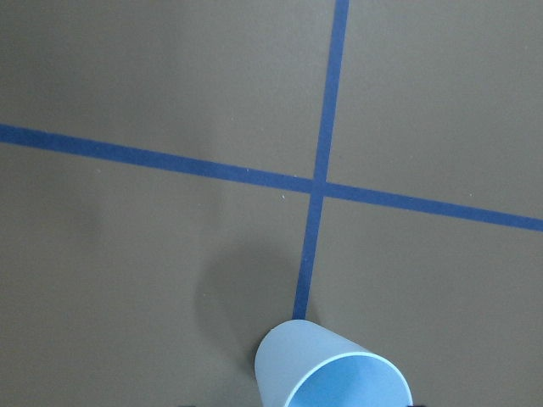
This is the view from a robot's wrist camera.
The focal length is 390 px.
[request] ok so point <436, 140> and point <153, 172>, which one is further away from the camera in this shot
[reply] It would be point <436, 140>.
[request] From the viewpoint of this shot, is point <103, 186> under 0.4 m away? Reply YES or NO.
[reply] YES
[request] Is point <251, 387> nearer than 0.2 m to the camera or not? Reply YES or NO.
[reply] NO
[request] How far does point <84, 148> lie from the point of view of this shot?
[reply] Depth: 0.234 m.
